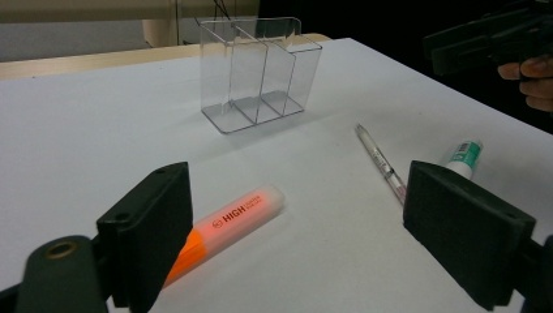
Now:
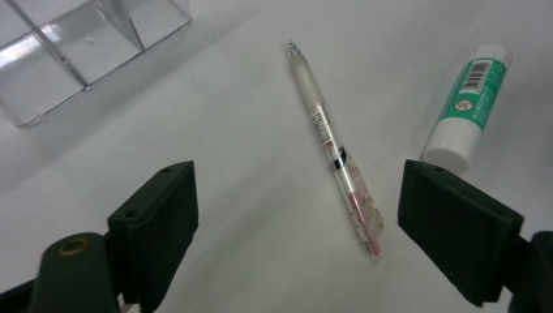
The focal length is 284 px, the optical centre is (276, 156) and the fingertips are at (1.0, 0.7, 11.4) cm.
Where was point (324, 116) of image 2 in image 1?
[379, 153]
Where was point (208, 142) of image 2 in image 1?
[315, 157]
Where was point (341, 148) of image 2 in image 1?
[390, 167]
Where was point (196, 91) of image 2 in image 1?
[308, 136]
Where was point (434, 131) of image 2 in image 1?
[443, 165]
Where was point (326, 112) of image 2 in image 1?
[380, 152]
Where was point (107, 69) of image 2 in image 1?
[264, 120]
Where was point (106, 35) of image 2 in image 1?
[263, 108]
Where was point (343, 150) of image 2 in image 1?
[392, 168]
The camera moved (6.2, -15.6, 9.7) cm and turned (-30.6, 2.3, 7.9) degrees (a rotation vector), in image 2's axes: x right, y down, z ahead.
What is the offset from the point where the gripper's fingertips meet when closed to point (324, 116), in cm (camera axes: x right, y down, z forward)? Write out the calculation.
Same point in image 1: (379, 153)
Lens distortion: small
Without the rotation = (379, 153) rotated by (30.6, -2.3, -7.9) degrees = (370, -31)
Parallax in y = -31 − 116 = -147 px
Pixels from centre = -31 − 156 = -187 px
Depth = (focal length × move down − pixels from centre × move ahead) ÷ parallax = (284 × (-15.6) − (-187) × 9.7) ÷ (-147) = (-4430.4 − (-1813.9)) ÷ (-147) = -2616.5 ÷ (-147) = 17.8 cm
Right of the camera = (x − centre x) × depth ÷ focal length = (324 − 276) × 17.8 ÷ 284 = 3.0 cm
Down from the camera = (y − centre y) × depth ÷ focal length = (116 − 156) × 17.8 ÷ 284 = -2.5 cm
Offset = (right, down, depth) − fingertips = (3.0, -2.5, 17.8) − (1.0, 0.7, 11.4) = (2.0, -3.2, 6.4) cm
Between the fingers? no
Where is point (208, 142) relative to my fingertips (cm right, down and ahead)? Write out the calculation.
Same point in image 1: (315, 157)
Lens distortion: small
Without the rotation = (315, 157) rotated by (30.6, -2.3, -7.9) degrees = (297, -16)
Parallax in y = -16 − 142 = -158 px
Pixels from centre = -16 − 156 = -172 px
Depth = (focal length × move down − pixels from centre × move ahead) ÷ parallax = (284 × (-15.6) − (-172) × 9.7) ÷ (-158) = (-4430.4 − (-1668.4)) ÷ (-158) = -2762 ÷ (-158) = 17.5 cm
Right of the camera = (x − centre x) × depth ÷ focal length = (208 − 276) × 17.5 ÷ 284 = -4.2 cm
Down from the camera = (y − centre y) × depth ÷ focal length = (142 − 156) × 17.5 ÷ 284 = -0.9 cm
Offset = (right, down, depth) − fingertips = (-4.2, -0.9, 17.5) − (1.0, 0.7, 11.4) = (-5.2, -1.6, 6.1) cm
Between the fingers? no
